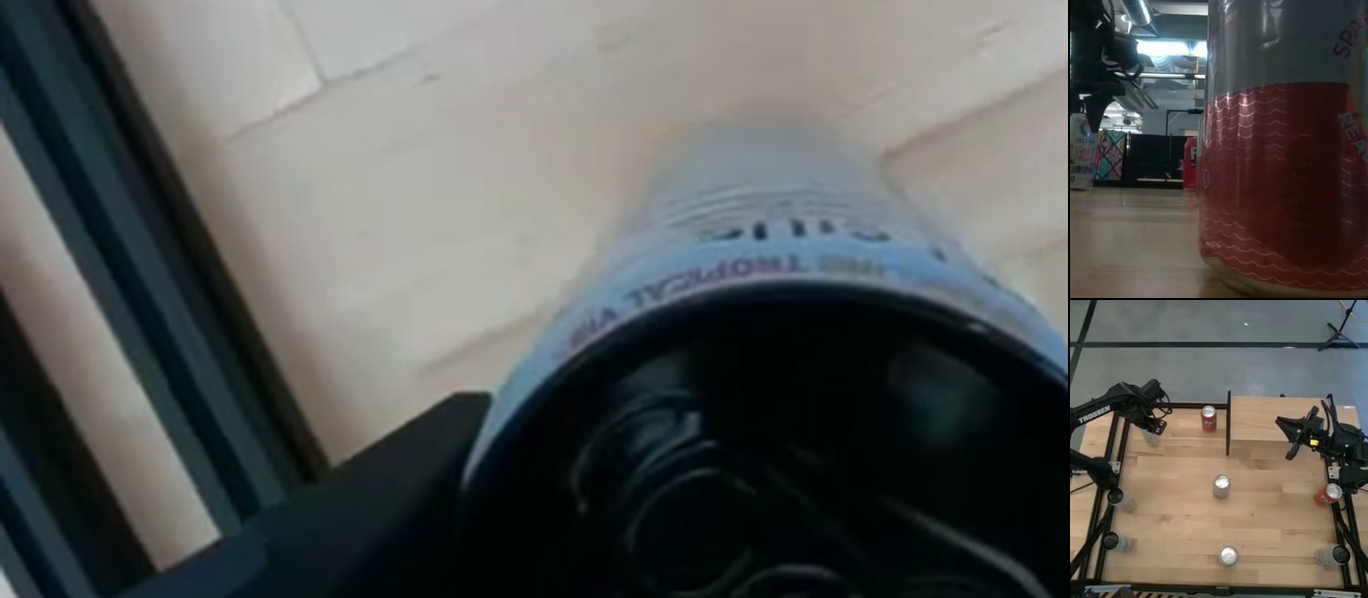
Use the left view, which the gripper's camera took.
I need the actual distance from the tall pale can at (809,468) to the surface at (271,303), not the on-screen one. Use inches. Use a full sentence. The distance separating the tall pale can at (809,468) and the surface at (271,303) is roughly 7.7 in.
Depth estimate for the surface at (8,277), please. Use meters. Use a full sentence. Measured from the camera, the surface at (8,277) is 0.265 m away.
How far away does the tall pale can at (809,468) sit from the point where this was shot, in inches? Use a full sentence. The tall pale can at (809,468) is at a depth of 3.2 in.
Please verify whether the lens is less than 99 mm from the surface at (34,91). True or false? false
